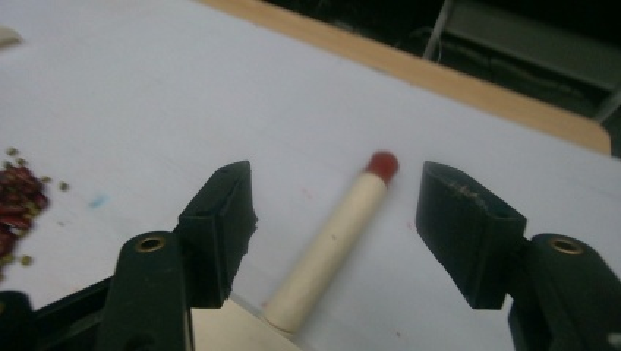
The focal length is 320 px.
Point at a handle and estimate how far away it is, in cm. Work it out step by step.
Pixel: (330, 242)
Opposite edges: (319, 231), (348, 250)
Size in the image = sqrt((348 - 319)^2 + (250 - 231)^2) = 35 px
Real size ≈ 2.2 cm
Depth = focal length * real size / size in the image = 320 * 2.2 / 35 = 20.1 cm
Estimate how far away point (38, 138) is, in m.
0.24
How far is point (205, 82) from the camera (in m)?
0.30
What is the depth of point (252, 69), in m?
0.33
